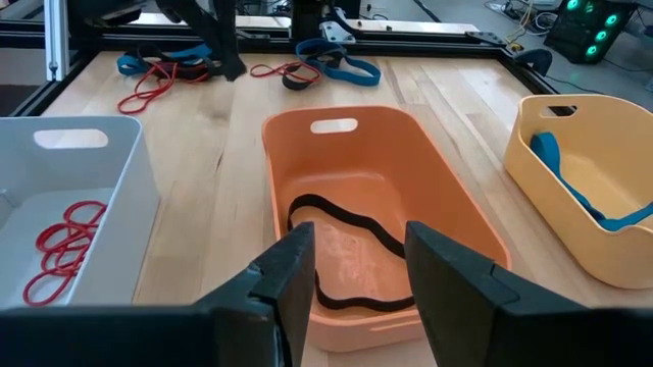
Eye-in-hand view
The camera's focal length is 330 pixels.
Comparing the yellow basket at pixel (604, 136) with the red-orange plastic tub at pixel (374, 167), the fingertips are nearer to the red-orange plastic tub.
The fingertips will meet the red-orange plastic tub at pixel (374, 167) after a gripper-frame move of 0.042 m right, 0.055 m down and 0.244 m forward.
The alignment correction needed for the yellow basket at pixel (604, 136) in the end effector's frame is 0.313 m right and 0.028 m down.
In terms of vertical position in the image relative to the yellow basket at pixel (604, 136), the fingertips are further down.
